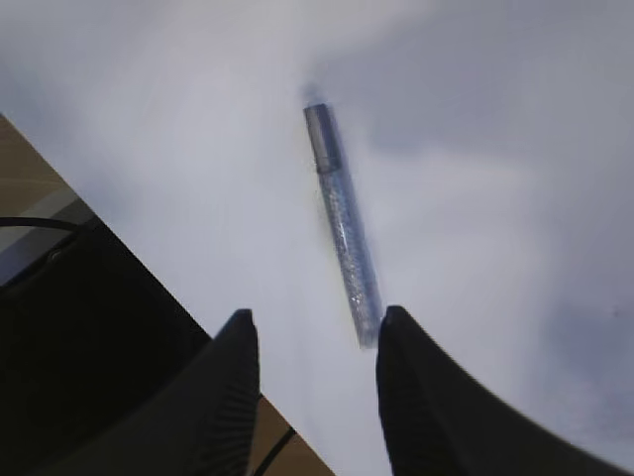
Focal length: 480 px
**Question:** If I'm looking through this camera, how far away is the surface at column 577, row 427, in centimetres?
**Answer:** ~26 cm

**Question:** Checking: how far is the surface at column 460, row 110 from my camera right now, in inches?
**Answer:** ~9 in

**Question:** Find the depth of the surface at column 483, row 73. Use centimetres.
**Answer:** ~23 cm

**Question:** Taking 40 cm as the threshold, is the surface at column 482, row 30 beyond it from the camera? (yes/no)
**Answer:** no

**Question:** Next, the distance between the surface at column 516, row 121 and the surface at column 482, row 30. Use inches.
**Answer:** ~2 in

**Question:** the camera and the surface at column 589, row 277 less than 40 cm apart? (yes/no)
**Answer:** yes

